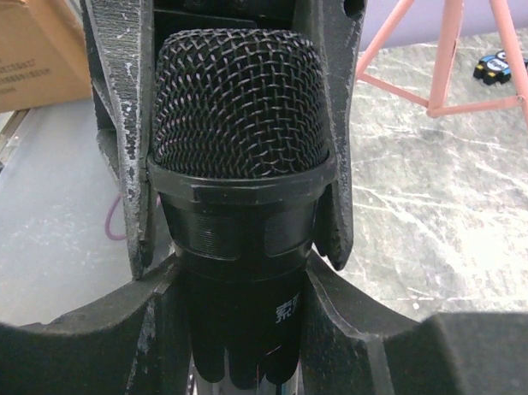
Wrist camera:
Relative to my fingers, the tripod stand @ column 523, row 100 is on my right.
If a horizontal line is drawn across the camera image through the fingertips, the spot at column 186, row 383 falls below it.
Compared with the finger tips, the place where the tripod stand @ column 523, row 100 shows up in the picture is higher.
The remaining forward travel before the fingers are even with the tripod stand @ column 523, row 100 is 0.261 metres.
